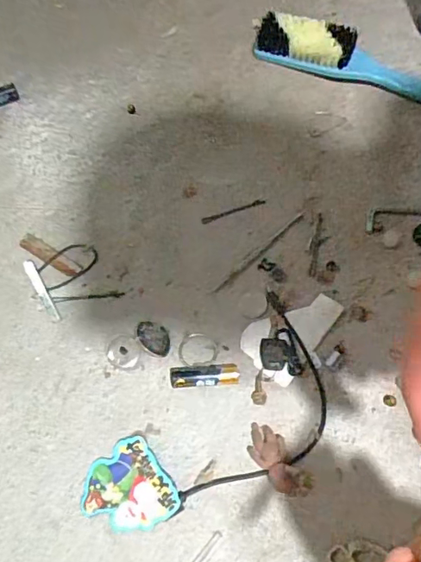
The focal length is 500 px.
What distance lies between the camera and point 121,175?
445 millimetres

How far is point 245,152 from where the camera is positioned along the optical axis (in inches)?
17.83

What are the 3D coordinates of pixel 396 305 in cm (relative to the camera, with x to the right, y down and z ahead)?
(14.5, 1.9, 39.5)

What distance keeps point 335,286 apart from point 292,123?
162mm

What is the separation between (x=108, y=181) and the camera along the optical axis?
444mm

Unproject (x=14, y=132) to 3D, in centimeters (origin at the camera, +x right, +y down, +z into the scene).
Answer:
(-18.0, -13.6, 46.6)

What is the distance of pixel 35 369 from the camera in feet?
1.247

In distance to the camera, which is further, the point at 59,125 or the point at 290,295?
the point at 59,125

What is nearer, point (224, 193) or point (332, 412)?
point (332, 412)

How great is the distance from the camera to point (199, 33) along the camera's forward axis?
0.510 metres

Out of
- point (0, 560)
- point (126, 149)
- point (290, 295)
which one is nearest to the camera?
point (0, 560)

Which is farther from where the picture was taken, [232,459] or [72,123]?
[72,123]

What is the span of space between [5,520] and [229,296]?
0.225 m

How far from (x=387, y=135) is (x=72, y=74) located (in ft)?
0.997

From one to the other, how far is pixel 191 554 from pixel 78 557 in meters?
0.075

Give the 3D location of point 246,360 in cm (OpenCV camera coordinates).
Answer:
(2.7, 6.0, 37.8)

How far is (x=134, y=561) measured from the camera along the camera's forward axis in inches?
12.89

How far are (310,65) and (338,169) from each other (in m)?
0.109

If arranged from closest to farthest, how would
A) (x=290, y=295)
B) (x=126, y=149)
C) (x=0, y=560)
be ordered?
(x=0, y=560) → (x=290, y=295) → (x=126, y=149)

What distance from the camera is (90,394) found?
37.3cm

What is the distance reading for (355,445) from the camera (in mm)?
356

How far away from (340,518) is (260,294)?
0.169 meters

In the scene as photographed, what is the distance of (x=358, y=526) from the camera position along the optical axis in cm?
33.2
